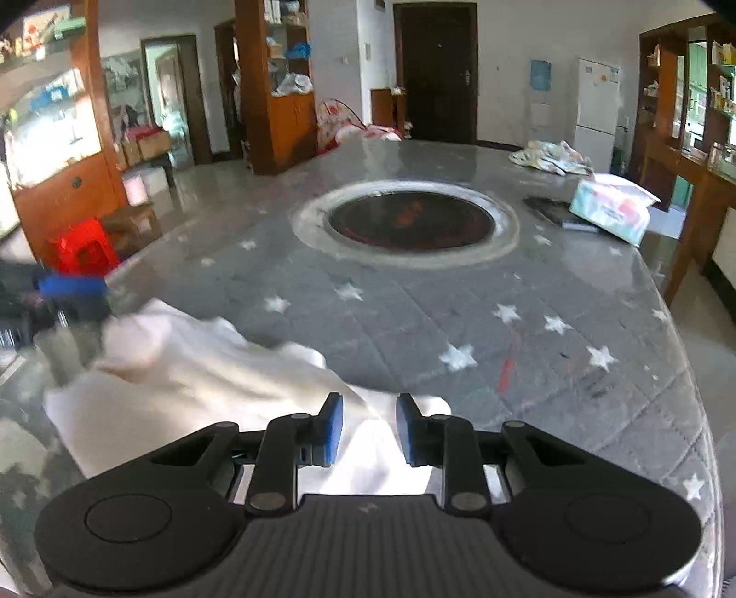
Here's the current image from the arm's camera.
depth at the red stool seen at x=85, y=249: 130.1 cm
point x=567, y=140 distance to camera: 304.0 cm
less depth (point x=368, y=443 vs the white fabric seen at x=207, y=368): point x=368, y=443
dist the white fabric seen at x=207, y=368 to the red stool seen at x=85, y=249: 180.2 cm
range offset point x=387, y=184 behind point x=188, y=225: 8.1 cm
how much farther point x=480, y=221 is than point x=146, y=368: 25.8 cm
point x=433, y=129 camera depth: 390.3 cm
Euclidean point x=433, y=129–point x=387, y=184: 406.5 cm
